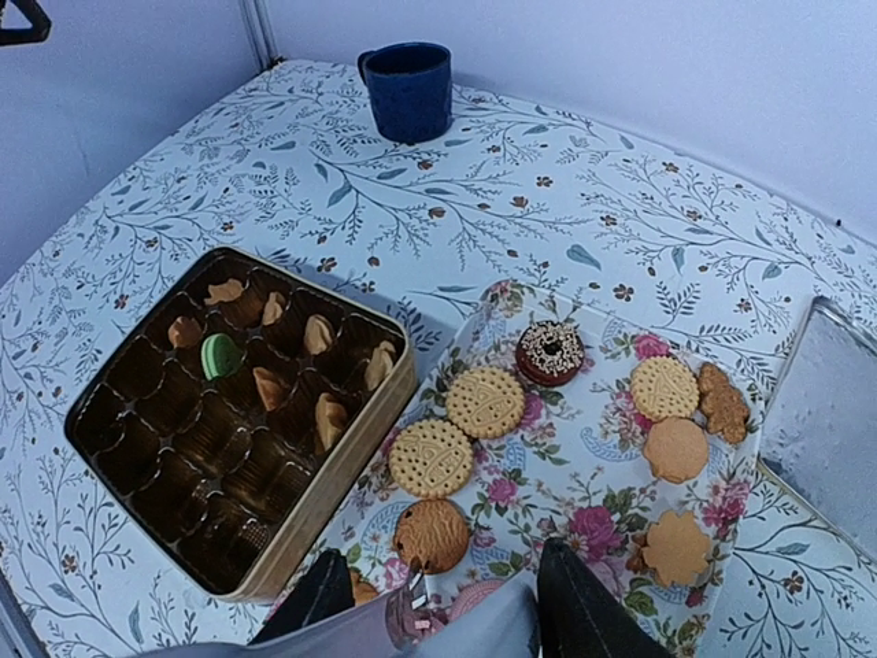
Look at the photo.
Would the floral tray near <589, 480> be right of centre in a horizontally flipped copy of this image?
Answer:
No.
If only a small patch of counter is free, is the brown cookie the better one to put there rather than the open gold tin near <317, 527>?
Answer:
Yes.
Which way should the wrist camera pan, left or right, to bring the floral tray near <589, 480> to the middle of the image?
Answer:
Right.
